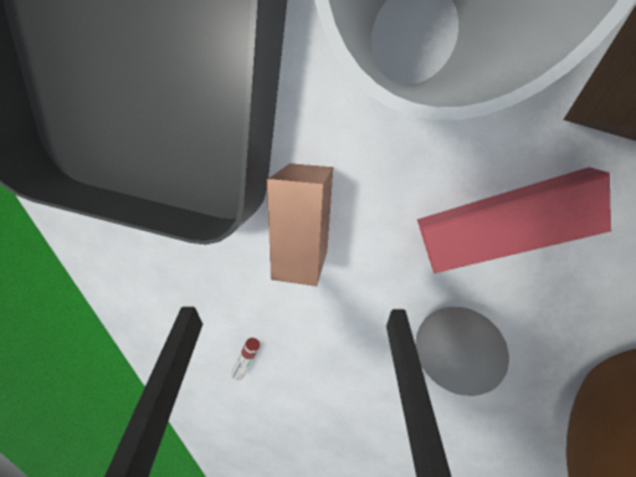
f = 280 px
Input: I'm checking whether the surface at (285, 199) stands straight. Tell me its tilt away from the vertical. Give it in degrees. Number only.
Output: 90
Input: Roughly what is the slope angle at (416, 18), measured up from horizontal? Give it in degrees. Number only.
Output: 0
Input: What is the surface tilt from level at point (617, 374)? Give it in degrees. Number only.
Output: 55
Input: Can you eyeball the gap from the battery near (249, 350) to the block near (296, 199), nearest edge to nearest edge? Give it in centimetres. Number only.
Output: 10.7
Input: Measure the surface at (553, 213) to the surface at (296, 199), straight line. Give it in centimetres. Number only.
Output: 14.2
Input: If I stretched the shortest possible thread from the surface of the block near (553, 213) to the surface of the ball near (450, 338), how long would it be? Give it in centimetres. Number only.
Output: 2.9
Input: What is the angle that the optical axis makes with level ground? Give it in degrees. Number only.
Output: 62
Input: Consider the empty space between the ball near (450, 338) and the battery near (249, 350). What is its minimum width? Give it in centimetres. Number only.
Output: 13.8
